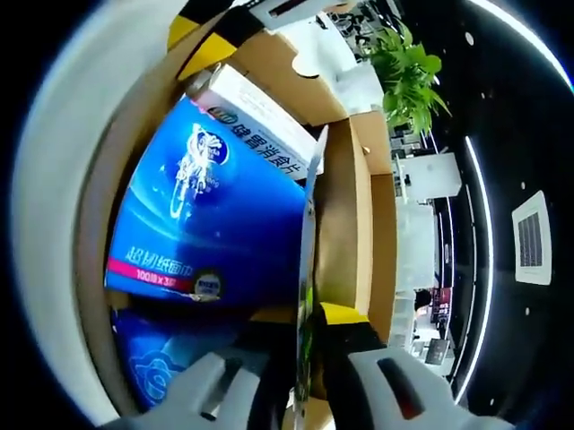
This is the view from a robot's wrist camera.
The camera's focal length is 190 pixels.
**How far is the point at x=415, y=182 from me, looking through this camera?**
about 440.6 centimeters

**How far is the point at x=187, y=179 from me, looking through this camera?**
about 7.0 centimeters

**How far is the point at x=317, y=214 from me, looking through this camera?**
about 16.1 centimeters

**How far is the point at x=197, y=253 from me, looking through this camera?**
about 7.2 centimeters

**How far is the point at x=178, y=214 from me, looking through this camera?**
about 6.6 centimeters

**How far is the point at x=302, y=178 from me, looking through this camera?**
about 17.0 centimeters

